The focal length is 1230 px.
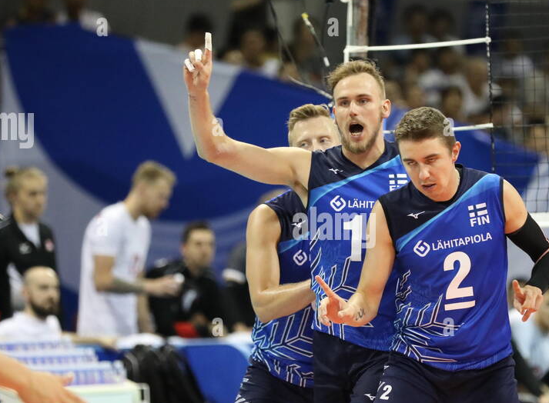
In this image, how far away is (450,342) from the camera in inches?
220

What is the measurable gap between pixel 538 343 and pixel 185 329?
2.89 meters

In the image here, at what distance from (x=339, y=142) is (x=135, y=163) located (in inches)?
199

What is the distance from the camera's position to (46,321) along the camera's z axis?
28.9 feet

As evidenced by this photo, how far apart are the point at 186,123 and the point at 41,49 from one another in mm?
1459

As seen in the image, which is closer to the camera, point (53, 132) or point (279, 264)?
point (279, 264)

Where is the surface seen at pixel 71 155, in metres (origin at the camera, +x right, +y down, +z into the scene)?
(-1.85, -0.42, 11.36)

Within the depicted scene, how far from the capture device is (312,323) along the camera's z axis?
6.28 metres

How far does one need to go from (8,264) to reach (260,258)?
3841 millimetres

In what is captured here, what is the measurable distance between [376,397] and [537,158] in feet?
17.9

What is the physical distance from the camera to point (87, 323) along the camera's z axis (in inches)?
399

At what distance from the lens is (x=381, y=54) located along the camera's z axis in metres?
14.2

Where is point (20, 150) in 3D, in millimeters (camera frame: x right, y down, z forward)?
(-2298, -460, 11288)

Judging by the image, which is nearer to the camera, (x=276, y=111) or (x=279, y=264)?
(x=279, y=264)

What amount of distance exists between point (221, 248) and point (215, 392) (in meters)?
2.51

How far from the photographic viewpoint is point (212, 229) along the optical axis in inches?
458

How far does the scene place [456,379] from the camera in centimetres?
560

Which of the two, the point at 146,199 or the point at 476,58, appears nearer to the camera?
the point at 146,199

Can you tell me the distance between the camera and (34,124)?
1129 centimetres

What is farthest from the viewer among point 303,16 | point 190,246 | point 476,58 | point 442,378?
point 476,58

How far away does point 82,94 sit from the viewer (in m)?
11.3

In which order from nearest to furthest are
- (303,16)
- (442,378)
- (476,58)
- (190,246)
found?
(442,378)
(303,16)
(190,246)
(476,58)

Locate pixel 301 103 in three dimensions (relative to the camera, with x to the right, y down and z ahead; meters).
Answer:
(0.25, -0.90, 11.32)
